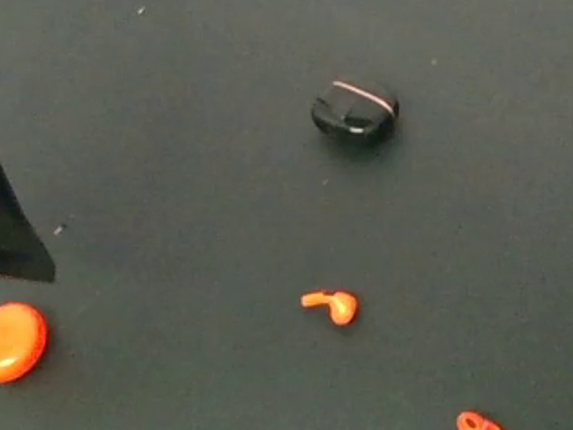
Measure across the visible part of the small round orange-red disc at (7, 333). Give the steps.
True span: about 4.6 cm
Edge pixels: (7, 305), (7, 381)
Apparent span = 381 - 305 = 76 px
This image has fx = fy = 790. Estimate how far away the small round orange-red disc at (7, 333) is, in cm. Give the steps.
Distance = focal length * true span / apparent span = 790 * 4.6 / 76 = 47.8 cm
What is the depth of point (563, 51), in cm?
49.9
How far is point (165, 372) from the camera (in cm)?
44.1
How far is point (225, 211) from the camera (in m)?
0.502
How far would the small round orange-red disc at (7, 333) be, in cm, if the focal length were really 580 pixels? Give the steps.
Distance = focal length * true span / apparent span = 580 * 4.6 / 76 = 35.1 cm
